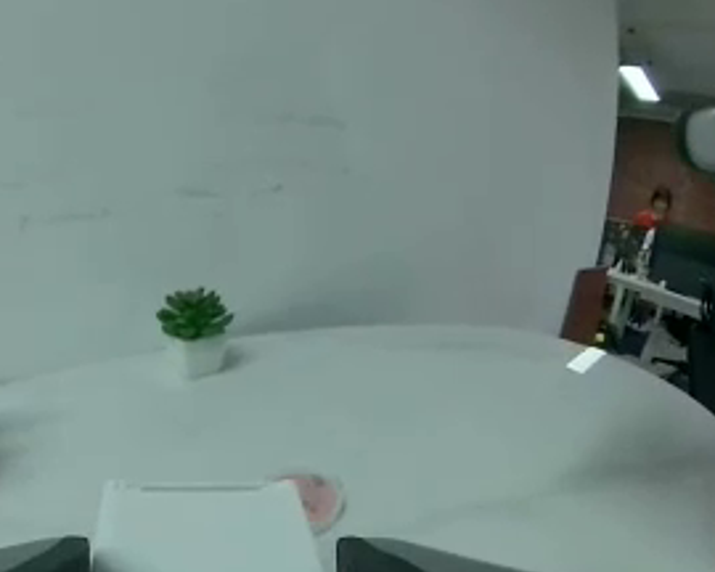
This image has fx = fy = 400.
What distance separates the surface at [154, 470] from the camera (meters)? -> about 0.24 m
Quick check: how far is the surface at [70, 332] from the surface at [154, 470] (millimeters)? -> about 206 mm
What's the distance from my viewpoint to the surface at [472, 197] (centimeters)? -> about 83 cm
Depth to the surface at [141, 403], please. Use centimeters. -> about 31 cm
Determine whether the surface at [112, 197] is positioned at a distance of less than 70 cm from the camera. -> yes
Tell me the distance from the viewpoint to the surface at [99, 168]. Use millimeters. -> about 334 mm
